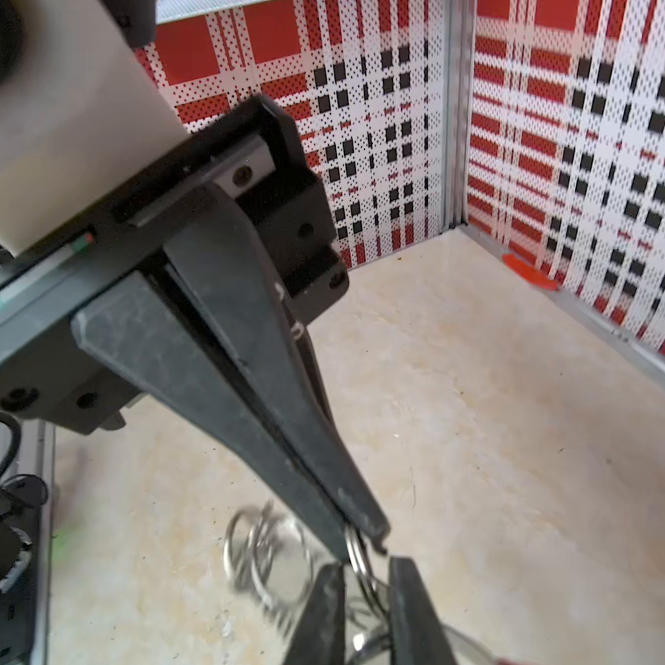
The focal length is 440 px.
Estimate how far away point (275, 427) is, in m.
0.102
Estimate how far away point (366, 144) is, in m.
0.723
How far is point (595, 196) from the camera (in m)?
0.600
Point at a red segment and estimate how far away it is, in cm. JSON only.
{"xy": [182, 40], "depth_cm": 53.7}
